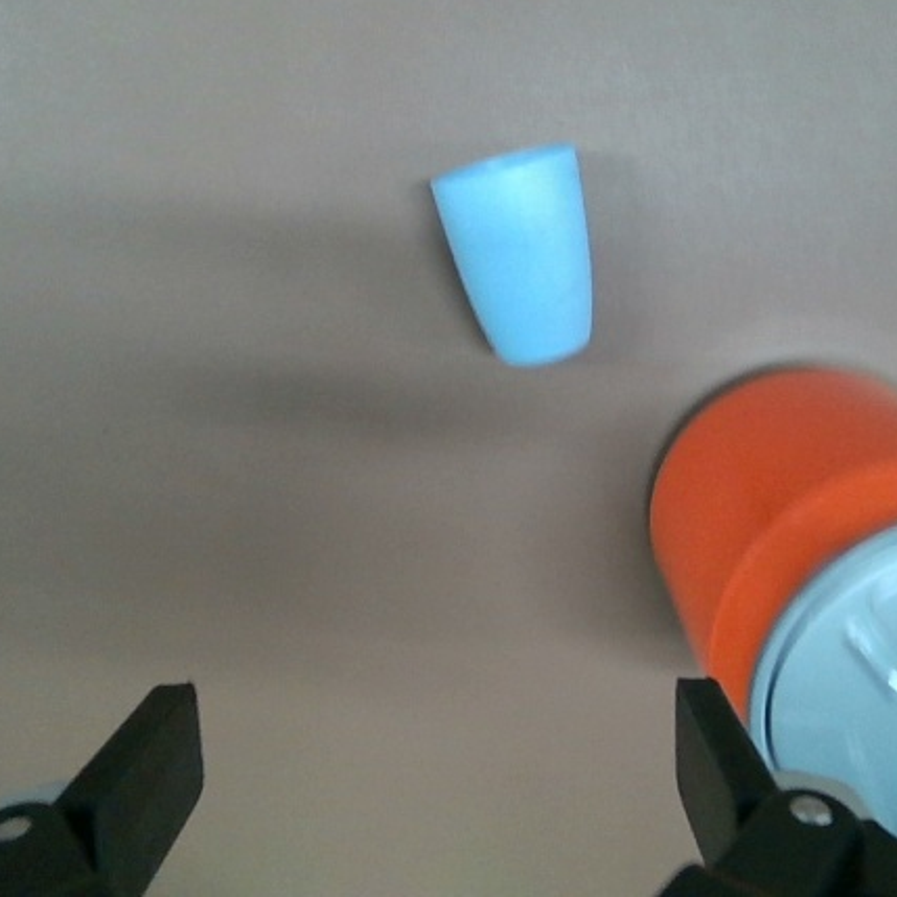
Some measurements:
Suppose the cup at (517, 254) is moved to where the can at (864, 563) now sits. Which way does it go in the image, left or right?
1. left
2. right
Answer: 2.
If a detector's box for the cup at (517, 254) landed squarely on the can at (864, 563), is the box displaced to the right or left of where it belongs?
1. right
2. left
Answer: 1.
